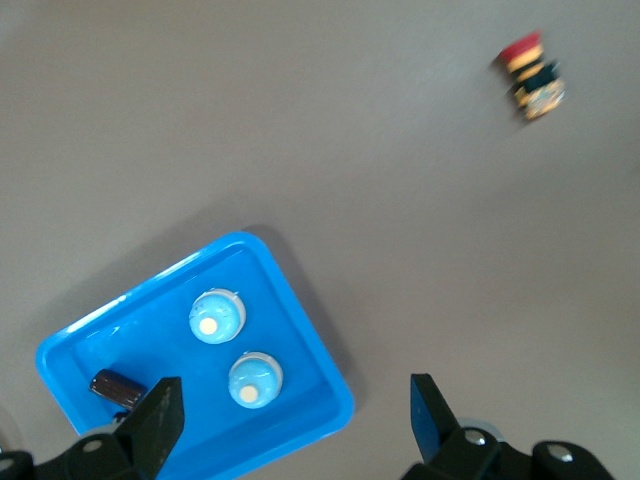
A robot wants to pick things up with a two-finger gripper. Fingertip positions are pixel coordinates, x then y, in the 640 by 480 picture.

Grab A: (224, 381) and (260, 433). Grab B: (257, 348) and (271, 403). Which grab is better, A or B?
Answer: B

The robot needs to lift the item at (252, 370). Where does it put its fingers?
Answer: [[226, 360], [288, 392]]

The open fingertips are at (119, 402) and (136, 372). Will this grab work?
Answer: Yes

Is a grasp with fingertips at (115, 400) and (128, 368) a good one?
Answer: Yes

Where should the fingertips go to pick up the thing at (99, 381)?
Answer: [[92, 367], [148, 400]]

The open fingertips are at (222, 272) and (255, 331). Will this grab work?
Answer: No

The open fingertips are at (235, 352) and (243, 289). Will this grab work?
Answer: No

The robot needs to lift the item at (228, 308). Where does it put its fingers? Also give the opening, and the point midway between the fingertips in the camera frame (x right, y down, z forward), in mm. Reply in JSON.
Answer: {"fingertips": [[195, 288], [244, 339]], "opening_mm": 84, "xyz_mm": [-121, 85, 455]}

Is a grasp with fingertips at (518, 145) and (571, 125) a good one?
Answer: No

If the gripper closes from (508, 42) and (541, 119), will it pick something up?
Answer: Yes

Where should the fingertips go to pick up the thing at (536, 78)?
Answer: [[517, 38], [537, 122]]

